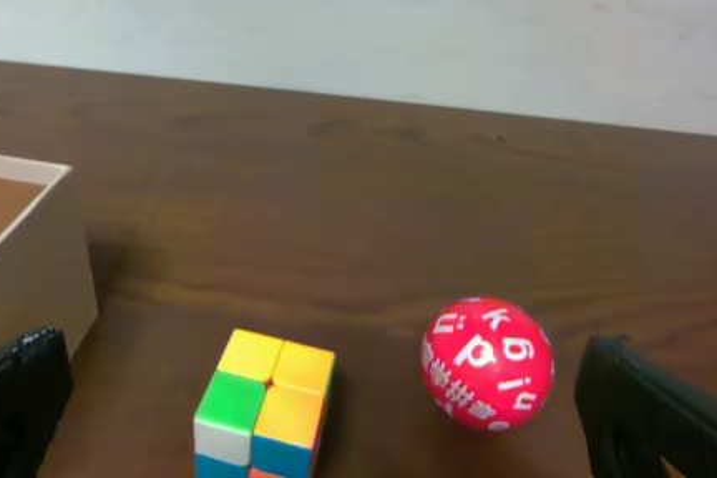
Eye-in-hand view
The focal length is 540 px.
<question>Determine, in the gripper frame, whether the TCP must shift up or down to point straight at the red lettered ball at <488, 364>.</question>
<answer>Go down.</answer>
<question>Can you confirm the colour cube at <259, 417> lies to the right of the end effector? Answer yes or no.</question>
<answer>No</answer>
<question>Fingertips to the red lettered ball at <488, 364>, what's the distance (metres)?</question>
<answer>Close to 0.173 m.</answer>
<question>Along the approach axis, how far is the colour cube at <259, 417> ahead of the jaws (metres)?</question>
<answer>0.082 m.</answer>
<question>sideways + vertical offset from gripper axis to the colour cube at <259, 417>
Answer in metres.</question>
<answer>It's 0.022 m to the left and 0.104 m down.</answer>
